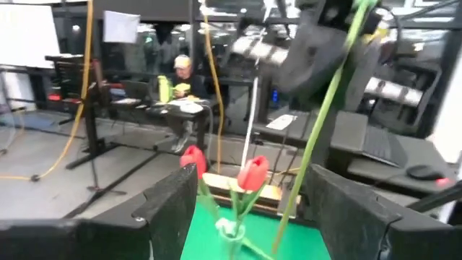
<question>If you cut out the red tulip at [253, 174] and the green stem at [354, 29] and pasted them in a row reversing their left-to-right order, which would be leftmost, the green stem at [354, 29] or the red tulip at [253, 174]?
A) the green stem B) the red tulip</question>
<answer>A)</answer>
<question>If the green stem at [354, 29] were pushed sideways until it fit snugly against the red tulip at [253, 174], which way would it travel in the photo, right or left?
A) right B) left</question>
<answer>B)</answer>
<question>Rotate this image 180 degrees: would the green stem at [354, 29] then appear higher than the red tulip at [253, 174]?
A) yes B) no</question>
<answer>B)</answer>
